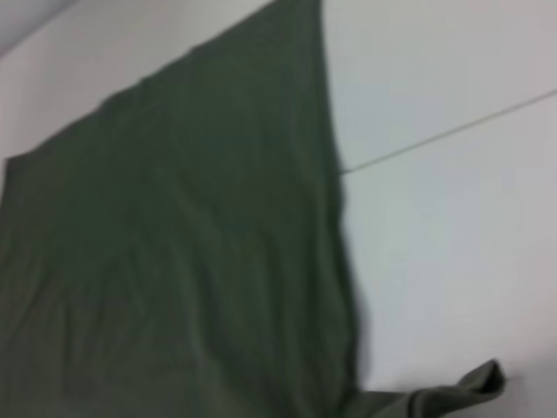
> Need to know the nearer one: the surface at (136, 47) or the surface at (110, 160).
the surface at (110, 160)
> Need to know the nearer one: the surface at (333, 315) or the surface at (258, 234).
the surface at (333, 315)
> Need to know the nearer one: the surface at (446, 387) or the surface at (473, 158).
the surface at (446, 387)
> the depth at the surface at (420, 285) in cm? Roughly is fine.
32cm
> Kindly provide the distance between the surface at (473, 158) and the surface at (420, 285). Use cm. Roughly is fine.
9cm
